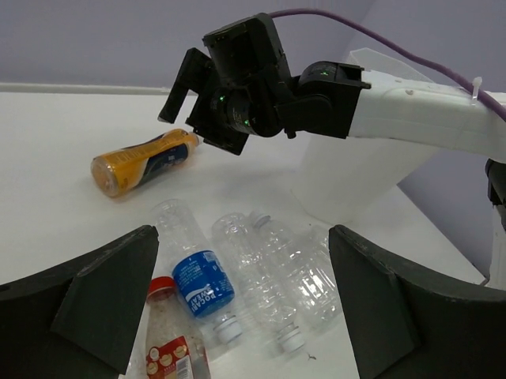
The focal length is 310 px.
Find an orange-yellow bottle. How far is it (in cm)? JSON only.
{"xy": [138, 162], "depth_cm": 48.1}
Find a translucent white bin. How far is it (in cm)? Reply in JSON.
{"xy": [348, 182], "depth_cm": 54.9}
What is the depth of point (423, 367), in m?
0.070
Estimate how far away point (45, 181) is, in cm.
46.2
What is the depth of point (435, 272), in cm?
8.4
